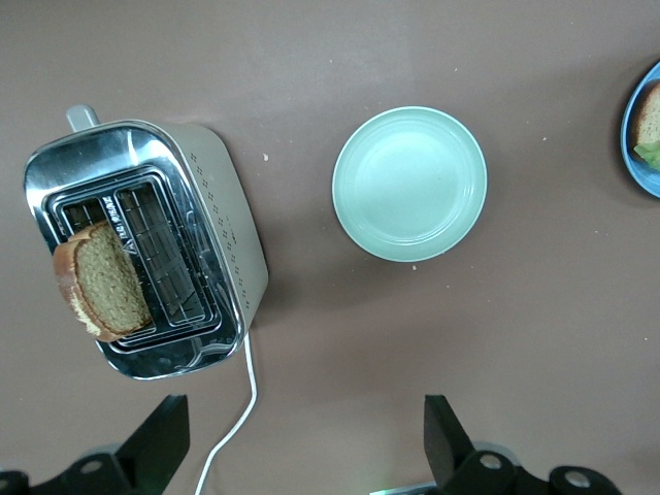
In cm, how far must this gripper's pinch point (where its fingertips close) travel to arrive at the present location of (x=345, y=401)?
49.8

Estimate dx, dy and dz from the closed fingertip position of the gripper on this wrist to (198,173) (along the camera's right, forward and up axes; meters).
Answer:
(-0.117, 0.212, 0.136)

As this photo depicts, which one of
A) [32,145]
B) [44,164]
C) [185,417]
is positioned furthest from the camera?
[32,145]

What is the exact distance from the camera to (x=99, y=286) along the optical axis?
354mm

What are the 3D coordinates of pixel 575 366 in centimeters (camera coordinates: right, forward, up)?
(37.6, 61.4, -17.8)

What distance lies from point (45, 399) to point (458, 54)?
0.786m

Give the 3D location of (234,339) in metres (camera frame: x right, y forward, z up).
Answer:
(-0.099, 0.399, -0.088)

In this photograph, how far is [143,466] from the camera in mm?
116

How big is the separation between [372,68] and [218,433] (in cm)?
59.3

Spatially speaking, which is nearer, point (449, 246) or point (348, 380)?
point (449, 246)

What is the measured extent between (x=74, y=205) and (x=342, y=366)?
0.415 m

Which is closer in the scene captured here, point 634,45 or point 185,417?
point 185,417

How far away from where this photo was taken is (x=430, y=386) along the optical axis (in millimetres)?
622

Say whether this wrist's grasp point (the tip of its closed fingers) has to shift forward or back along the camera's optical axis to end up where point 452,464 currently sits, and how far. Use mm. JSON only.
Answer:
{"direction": "back", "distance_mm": 49}

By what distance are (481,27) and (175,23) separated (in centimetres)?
37.0

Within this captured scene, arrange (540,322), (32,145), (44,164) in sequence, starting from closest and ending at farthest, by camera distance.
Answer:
(44,164) < (32,145) < (540,322)

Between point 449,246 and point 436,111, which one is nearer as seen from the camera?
point 436,111

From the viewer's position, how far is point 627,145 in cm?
50.9

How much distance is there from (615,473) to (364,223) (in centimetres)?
61.3

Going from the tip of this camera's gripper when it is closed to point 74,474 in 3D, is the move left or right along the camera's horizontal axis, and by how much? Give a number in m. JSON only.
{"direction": "left", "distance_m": 0.055}

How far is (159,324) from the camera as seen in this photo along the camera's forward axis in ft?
1.274

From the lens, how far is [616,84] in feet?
1.642

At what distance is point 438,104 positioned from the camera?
506mm

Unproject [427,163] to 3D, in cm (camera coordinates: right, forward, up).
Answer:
(12.3, 52.1, 11.6)

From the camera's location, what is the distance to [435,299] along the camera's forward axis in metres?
0.582

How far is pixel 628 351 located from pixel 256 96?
2.162ft

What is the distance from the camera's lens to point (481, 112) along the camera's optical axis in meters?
0.510
